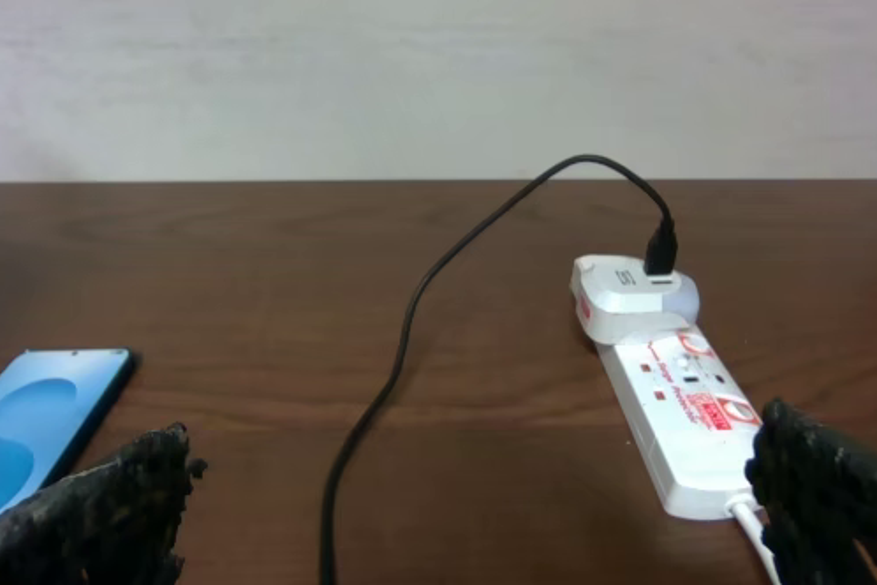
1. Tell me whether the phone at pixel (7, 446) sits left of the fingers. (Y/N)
Y
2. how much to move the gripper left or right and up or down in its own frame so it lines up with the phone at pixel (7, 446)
left by 230 mm; down by 135 mm
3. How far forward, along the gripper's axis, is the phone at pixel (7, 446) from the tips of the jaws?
153 mm
